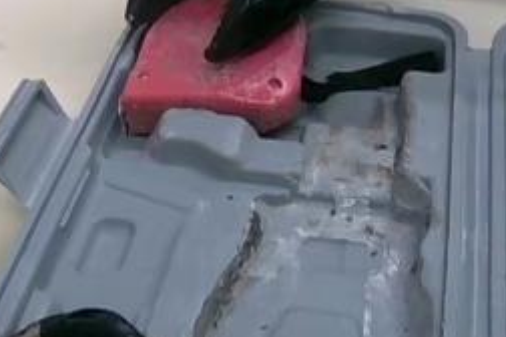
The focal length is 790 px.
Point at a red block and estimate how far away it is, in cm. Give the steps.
Location: (256, 87)
Endpoints: (134, 65), (303, 63)
Size in pixels = √((303 − 134)² + (65 − 63)²) = 169 px
Actual size ≈ 5.6 cm
Distance = focal length × actual size / size in pixels = 790 × 5.6 / 169 = 26.2 cm
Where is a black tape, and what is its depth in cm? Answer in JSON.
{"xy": [105, 331], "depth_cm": 20.1}
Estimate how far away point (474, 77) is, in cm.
25.9
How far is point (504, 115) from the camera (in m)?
0.244
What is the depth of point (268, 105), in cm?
25.0
